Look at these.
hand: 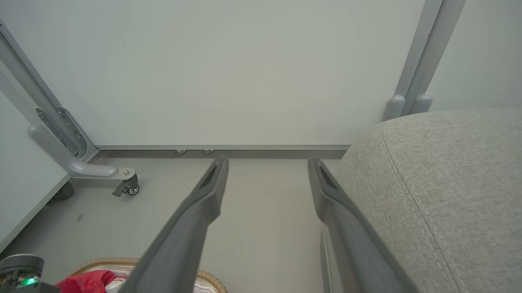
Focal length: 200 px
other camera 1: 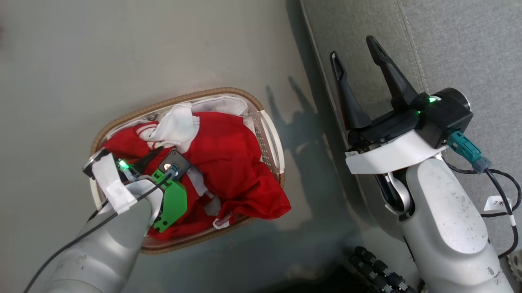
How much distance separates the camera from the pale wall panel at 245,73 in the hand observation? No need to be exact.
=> 48 cm.
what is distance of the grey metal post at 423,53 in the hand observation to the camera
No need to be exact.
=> 42 cm.
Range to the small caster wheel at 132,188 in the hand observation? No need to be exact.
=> 59 cm.
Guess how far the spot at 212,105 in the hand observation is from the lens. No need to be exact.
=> 54 cm.
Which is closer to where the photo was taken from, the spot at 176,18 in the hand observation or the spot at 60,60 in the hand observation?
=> The spot at 176,18 in the hand observation.
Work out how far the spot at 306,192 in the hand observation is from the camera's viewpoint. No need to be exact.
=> 56 cm.
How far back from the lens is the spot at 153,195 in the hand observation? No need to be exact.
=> 60 cm.
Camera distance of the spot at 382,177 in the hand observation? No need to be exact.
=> 20 cm.
